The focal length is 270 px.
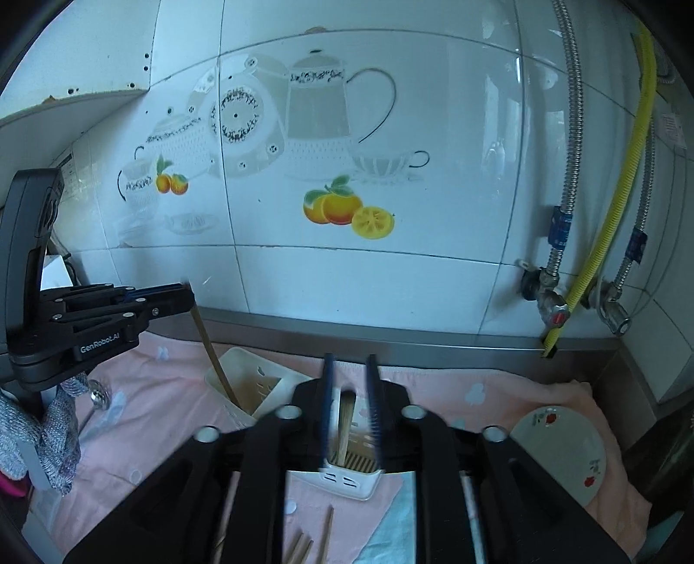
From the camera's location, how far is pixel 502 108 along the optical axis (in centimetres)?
18.3

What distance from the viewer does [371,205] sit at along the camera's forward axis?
26.8cm

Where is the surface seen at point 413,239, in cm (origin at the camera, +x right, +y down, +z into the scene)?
(7.3, -6.1, 28.1)

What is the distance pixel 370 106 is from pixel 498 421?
0.44 meters

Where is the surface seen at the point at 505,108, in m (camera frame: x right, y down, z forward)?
(0.159, -0.187, 0.182)

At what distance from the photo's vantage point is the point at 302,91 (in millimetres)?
209

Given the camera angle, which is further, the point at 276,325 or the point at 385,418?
the point at 276,325

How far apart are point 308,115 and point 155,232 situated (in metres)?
0.29

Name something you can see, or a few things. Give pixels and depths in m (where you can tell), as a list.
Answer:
- pink cloth (174, 417): 0.328 m
- white caddy (347, 475): 0.209 m
- plate (564, 451)

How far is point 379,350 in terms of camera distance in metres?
0.34

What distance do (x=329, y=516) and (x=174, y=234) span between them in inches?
16.83

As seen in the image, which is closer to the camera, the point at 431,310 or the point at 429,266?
the point at 429,266

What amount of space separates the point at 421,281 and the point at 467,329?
102mm

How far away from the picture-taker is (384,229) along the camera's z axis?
28.0 centimetres

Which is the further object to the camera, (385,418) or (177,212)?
(177,212)

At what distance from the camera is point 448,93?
0.617ft

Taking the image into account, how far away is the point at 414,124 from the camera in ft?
0.70

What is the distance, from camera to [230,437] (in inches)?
2.39
